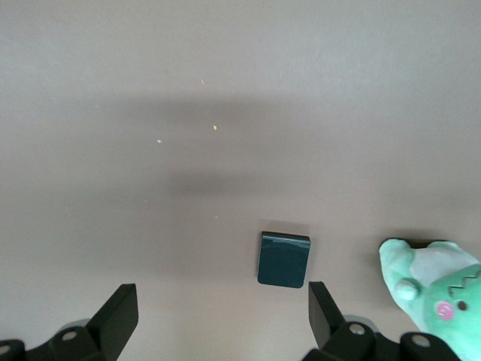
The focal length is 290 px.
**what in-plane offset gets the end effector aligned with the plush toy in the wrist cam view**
right by 0.212 m; down by 0.064 m

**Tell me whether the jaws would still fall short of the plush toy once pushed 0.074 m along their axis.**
yes

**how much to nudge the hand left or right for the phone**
right by 0.074 m

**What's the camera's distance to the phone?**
roughly 0.429 m

